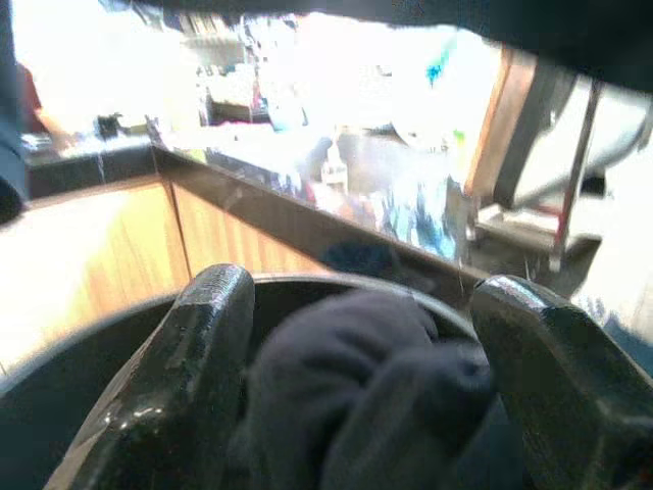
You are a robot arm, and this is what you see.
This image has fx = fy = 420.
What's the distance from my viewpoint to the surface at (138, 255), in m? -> 1.060
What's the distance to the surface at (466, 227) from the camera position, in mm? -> 566
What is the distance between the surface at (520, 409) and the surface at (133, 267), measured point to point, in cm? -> 111.3
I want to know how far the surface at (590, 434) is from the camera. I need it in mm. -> 61
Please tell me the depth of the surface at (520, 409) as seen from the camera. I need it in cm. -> 8.1
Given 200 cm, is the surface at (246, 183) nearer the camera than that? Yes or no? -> Yes
